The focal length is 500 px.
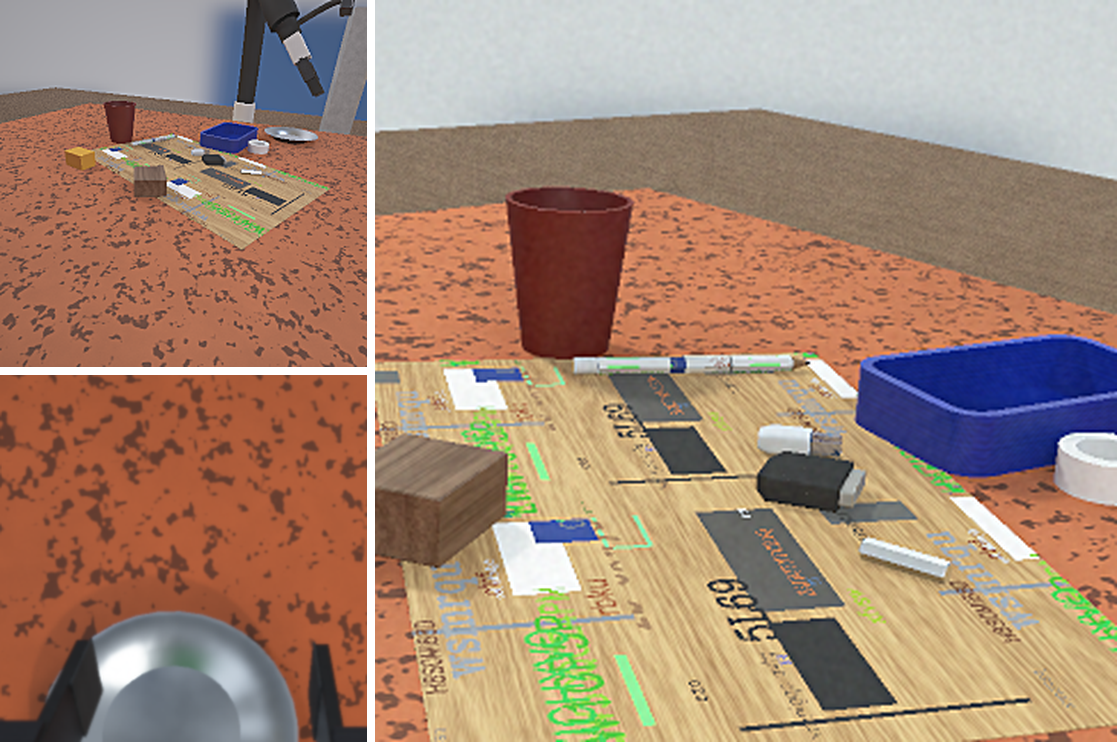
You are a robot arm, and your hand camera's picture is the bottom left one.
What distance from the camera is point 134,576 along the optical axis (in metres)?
0.300

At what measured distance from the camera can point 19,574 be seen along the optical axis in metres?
0.301

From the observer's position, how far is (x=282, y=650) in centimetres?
29.2

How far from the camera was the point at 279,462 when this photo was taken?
0.308 m

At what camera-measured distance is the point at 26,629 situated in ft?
0.972

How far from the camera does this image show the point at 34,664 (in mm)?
293

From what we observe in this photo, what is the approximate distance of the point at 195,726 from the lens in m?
0.283

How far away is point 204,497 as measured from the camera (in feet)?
1.003
